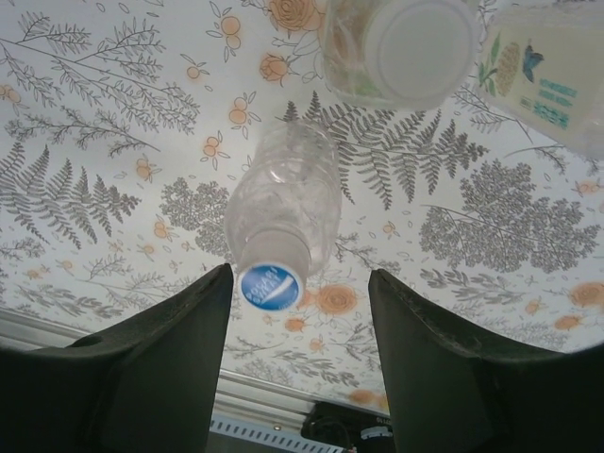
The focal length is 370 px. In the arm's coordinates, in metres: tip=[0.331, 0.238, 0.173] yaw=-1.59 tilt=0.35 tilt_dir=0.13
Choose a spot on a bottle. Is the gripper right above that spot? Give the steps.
Bottle: at (279, 228)
Spot straight below the gripper: (300, 266)
Error right in the picture ~ -0.011 m
Error up in the picture ~ 0.005 m
Picture right, in the arm's axes = (cos(yaw), sin(yaw)) = (cos(-1.59), sin(-1.59)) = (-0.019, -1.000)
Picture up, in the arm's axes = (-sin(yaw), cos(yaw)) = (1.000, -0.019)
Move = error right * picture right + error up * picture up = -0.011 * (-0.019, -1.000) + 0.005 * (1.000, -0.019) = (0.005, 0.011) m
Target = tip + move = (0.331, 0.238) + (0.005, 0.011) = (0.336, 0.249) m
Length of the move = sqrt(0.005**2 + 0.011**2) = 0.012 m
Lined up (within 0.02 m)? 0.012 < 0.02, so yes
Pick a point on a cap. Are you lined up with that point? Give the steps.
Cap: at (420, 42)
Spot straight below the gripper: (300, 266)
Error right in the picture ~ 0.035 m
Error up in the picture ~ 0.083 m
Picture right, in the arm's axes = (cos(yaw), sin(yaw)) = (cos(-1.59), sin(-1.59)) = (-0.019, -1.000)
Picture up, in the arm's axes = (-sin(yaw), cos(yaw)) = (1.000, -0.019)
Move = error right * picture right + error up * picture up = 0.035 * (-0.019, -1.000) + 0.083 * (1.000, -0.019) = (0.082, -0.037) m
Target = tip + move = (0.331, 0.238) + (0.082, -0.037) = (0.413, 0.201) m
Length of the move = sqrt(0.082**2 + (-0.037)**2) = 0.090 m
Lined up (within 0.02 m)? 0.090 >= 0.02, so no
